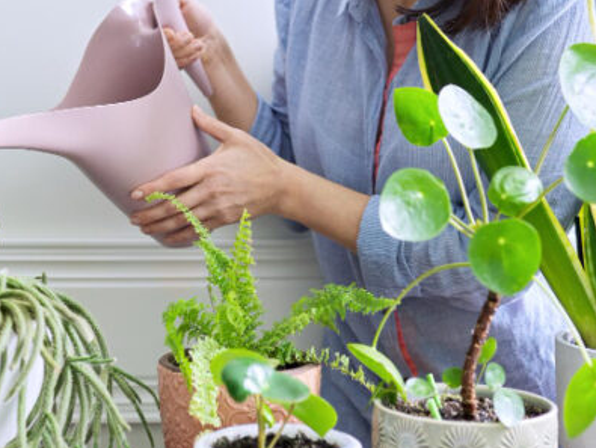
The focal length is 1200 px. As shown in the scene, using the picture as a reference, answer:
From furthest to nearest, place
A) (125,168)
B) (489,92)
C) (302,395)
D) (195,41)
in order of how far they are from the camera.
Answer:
(195,41) → (125,168) → (489,92) → (302,395)

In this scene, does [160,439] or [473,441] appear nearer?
[473,441]

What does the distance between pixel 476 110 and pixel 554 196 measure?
0.43 m

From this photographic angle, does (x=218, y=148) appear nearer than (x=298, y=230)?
Yes

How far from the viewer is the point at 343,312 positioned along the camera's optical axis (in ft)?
3.57

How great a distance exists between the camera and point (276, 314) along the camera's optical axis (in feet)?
5.70

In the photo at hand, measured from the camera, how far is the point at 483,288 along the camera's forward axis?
1.43m

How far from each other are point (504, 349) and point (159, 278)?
49 centimetres

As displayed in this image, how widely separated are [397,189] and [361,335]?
774 millimetres

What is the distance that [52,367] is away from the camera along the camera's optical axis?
96cm

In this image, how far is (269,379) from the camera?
0.88 metres

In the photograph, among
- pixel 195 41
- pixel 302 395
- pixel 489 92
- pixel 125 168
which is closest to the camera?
pixel 302 395

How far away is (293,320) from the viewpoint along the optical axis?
1043 millimetres

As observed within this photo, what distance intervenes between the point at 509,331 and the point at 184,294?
466 mm

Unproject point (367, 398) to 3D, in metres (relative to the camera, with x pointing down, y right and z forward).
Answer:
(0.23, 0.09, 1.63)

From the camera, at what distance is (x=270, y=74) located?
1703 millimetres

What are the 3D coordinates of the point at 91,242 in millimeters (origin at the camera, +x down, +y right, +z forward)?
(26, -288, 1658)

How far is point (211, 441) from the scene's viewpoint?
37.5 inches

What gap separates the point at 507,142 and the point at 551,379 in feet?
1.96

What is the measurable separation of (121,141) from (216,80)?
1.33 ft

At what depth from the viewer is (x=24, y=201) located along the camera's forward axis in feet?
5.42

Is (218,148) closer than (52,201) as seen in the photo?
Yes

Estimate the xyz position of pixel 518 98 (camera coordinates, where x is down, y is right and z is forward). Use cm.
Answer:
(-14, 25, 135)
